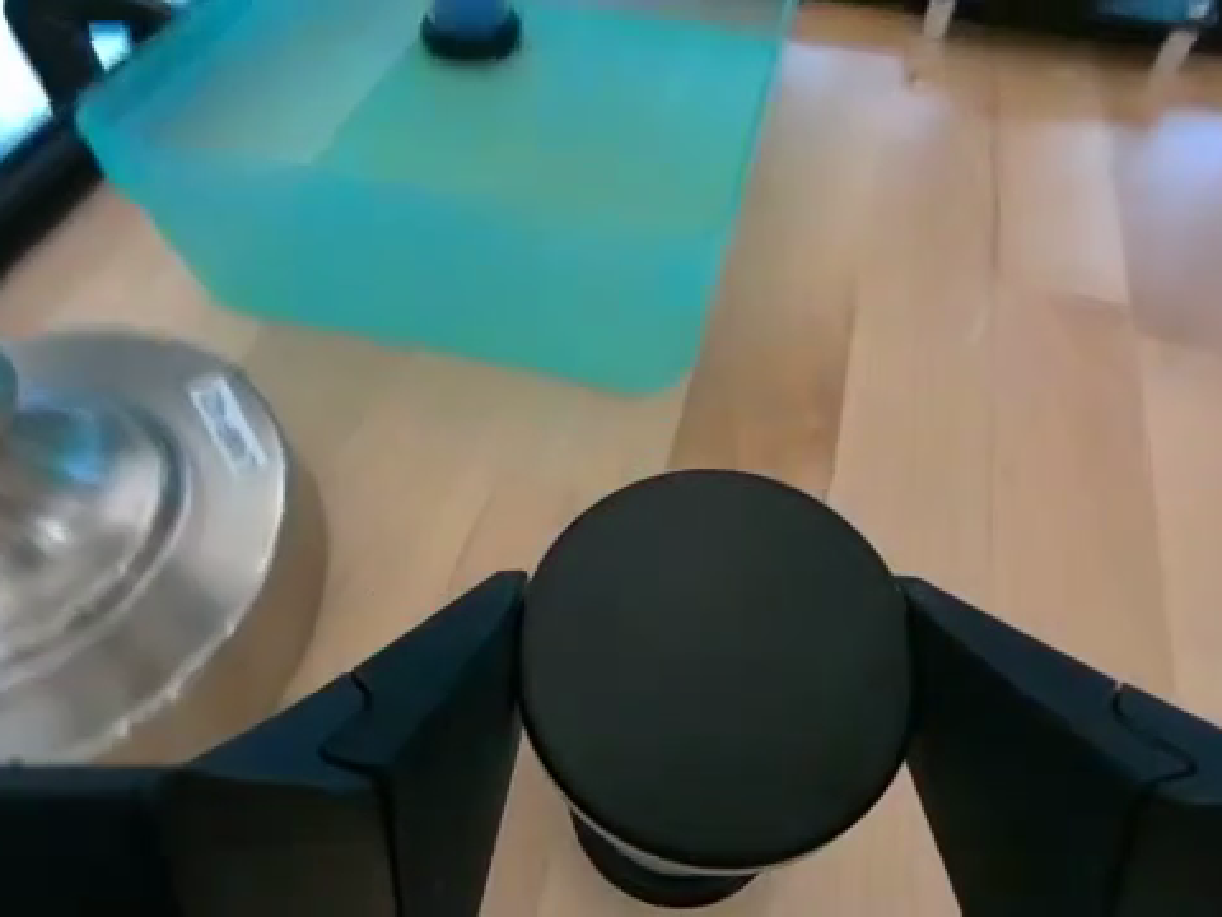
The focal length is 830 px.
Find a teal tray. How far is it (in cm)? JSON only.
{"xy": [406, 199], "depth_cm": 21.5}
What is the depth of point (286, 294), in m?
0.263
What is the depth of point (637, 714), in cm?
9.0
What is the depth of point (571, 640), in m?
0.095
